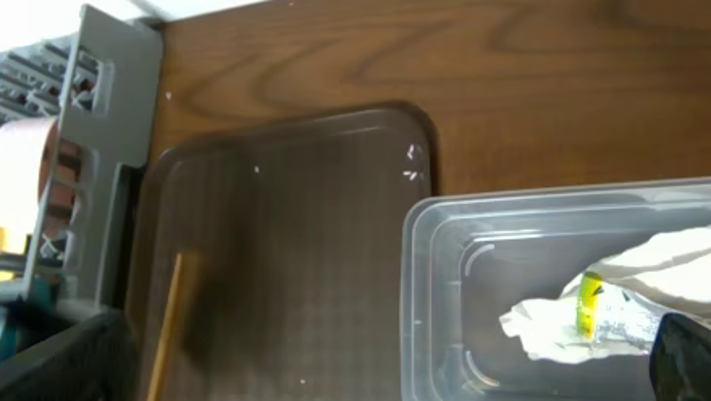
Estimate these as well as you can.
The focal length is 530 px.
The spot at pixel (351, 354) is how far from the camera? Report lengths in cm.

42.3 centimeters

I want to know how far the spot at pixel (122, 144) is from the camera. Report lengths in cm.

53.9 centimeters

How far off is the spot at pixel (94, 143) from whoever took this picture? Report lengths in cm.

51.0 centimeters

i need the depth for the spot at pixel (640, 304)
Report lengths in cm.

32.0 centimeters

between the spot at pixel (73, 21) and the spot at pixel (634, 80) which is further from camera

the spot at pixel (73, 21)

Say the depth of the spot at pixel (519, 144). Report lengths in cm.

41.2 centimeters

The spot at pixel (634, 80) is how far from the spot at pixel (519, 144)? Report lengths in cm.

10.0 centimeters

